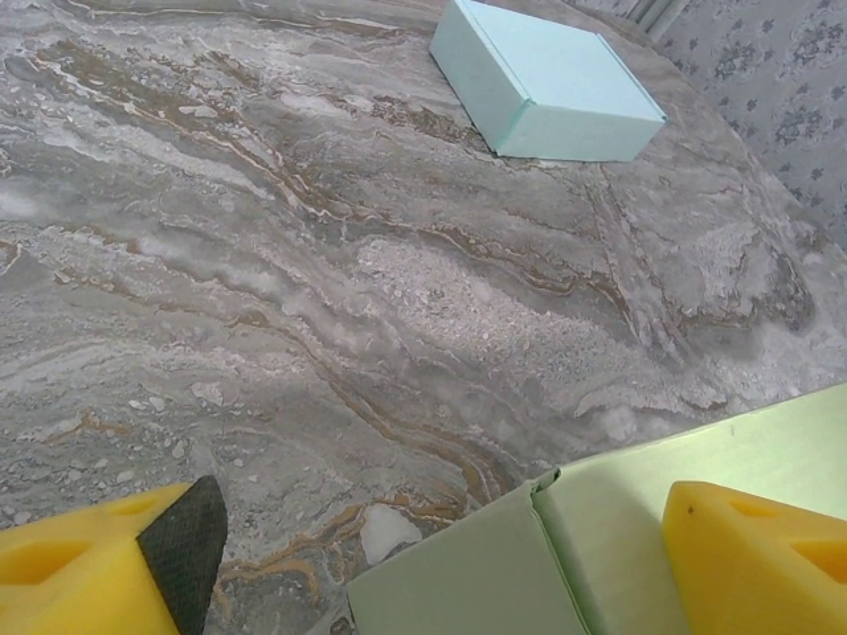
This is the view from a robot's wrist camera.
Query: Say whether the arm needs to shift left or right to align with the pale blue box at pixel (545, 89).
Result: right
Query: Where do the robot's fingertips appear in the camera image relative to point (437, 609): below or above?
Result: above
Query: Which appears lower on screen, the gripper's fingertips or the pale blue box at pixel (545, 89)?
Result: the gripper's fingertips
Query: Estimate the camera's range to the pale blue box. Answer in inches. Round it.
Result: 13 inches
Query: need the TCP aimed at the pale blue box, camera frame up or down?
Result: up
